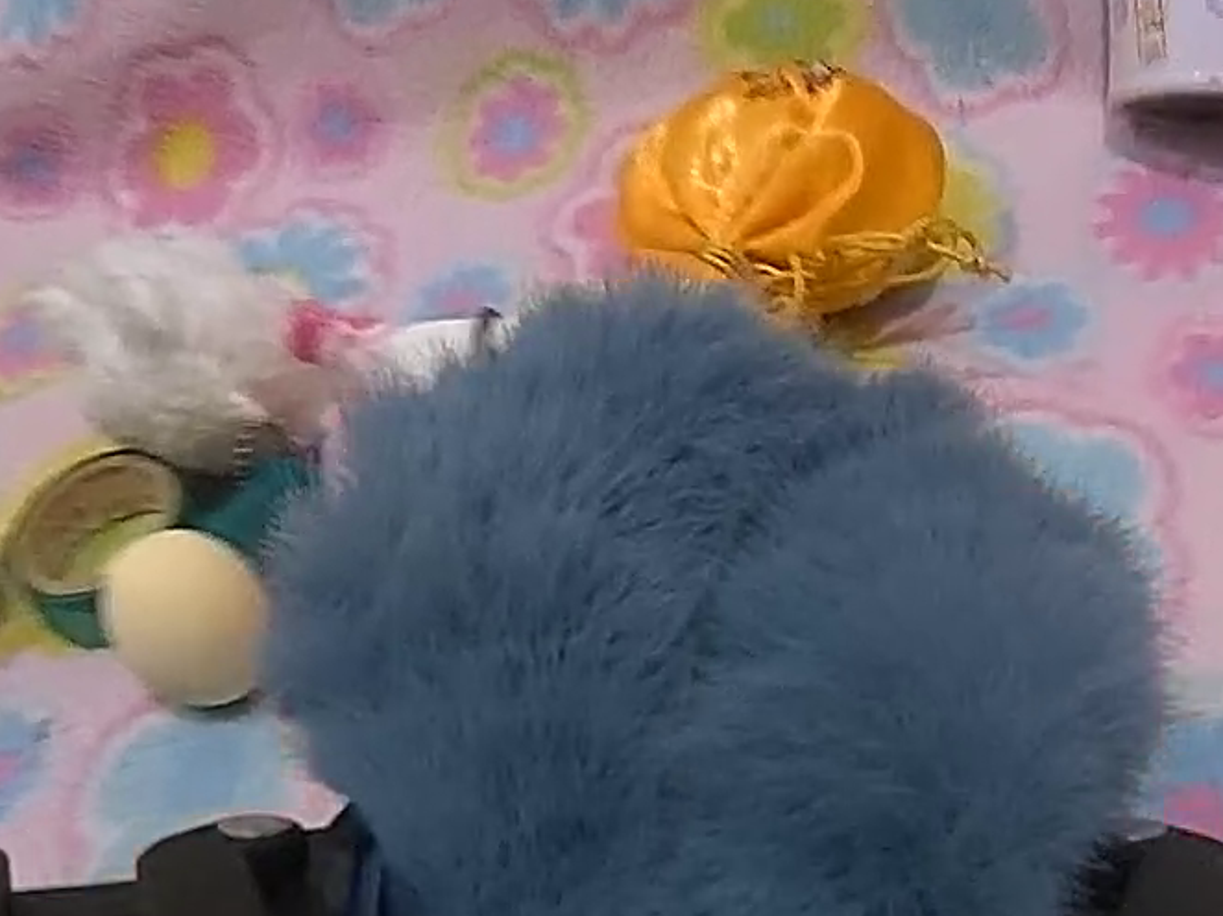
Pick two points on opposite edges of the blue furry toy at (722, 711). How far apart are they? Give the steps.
Real size ≈ 7.2 cm
Endpoints: (287, 716), (1163, 707)
Apparent size = sqrt((1163 - 287)^2 + (716 - 707)^2) = 876 px
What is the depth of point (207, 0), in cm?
40.3
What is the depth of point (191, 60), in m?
0.411
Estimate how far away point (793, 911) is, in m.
0.093
